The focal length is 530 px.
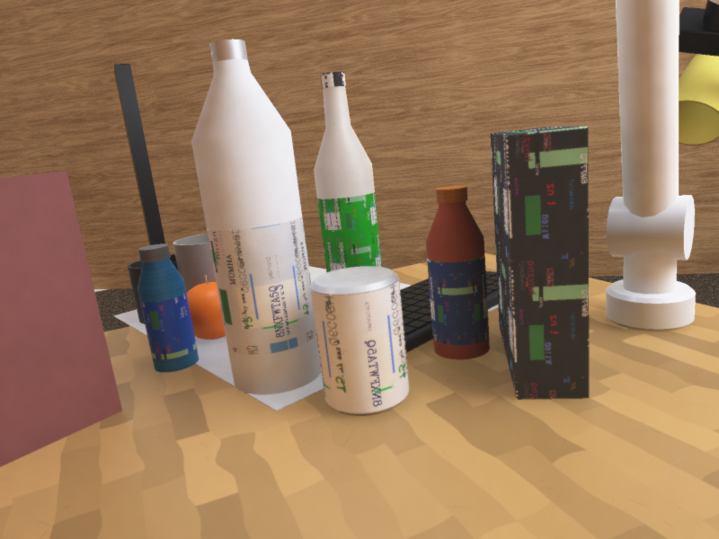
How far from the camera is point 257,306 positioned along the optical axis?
0.47m

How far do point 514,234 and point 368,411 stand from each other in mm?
182

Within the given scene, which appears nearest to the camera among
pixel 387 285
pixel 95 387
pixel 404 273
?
pixel 387 285

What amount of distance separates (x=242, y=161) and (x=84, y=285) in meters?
0.17

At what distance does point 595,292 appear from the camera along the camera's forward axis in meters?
0.68

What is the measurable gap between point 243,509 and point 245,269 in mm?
199

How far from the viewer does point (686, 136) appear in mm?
802

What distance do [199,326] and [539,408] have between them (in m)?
0.39

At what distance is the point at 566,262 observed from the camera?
0.40 metres

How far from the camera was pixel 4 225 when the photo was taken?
0.41m

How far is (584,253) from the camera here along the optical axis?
39.8 cm

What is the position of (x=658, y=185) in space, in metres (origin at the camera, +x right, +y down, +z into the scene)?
(0.286, -0.080, 0.510)

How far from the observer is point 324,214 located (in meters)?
0.68

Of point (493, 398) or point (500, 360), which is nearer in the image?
point (493, 398)

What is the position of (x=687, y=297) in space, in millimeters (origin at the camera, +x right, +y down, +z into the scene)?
(326, 28, 531)

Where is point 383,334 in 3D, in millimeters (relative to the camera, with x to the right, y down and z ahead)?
(19, 52, 422)

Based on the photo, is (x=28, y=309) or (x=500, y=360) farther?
(x=500, y=360)

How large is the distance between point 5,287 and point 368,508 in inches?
12.68

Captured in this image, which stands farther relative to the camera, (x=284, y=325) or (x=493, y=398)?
(x=284, y=325)

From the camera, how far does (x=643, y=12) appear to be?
1.496 feet

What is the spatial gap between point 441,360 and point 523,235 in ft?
0.57

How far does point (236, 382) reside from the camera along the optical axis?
508 mm

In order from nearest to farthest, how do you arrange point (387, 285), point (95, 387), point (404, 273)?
1. point (387, 285)
2. point (95, 387)
3. point (404, 273)
